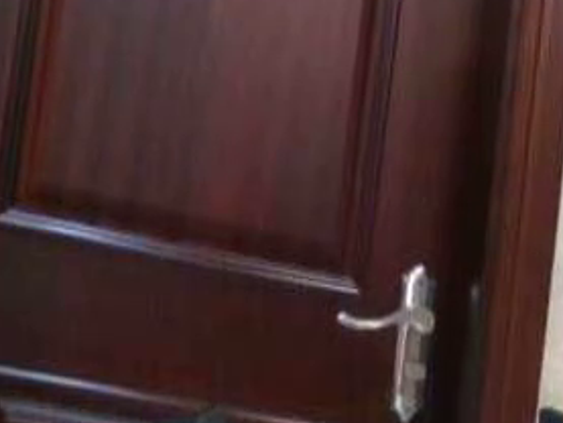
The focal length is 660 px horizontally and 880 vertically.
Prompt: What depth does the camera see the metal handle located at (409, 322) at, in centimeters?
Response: approx. 78.4 centimeters

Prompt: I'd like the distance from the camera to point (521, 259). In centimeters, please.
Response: approx. 70.4 centimeters

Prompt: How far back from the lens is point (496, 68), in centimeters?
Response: approx. 76.6 centimeters

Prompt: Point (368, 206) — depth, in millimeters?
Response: approx. 815 millimeters

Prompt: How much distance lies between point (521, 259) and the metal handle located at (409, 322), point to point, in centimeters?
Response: approx. 14.8 centimeters

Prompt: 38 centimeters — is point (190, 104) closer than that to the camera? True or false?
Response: false

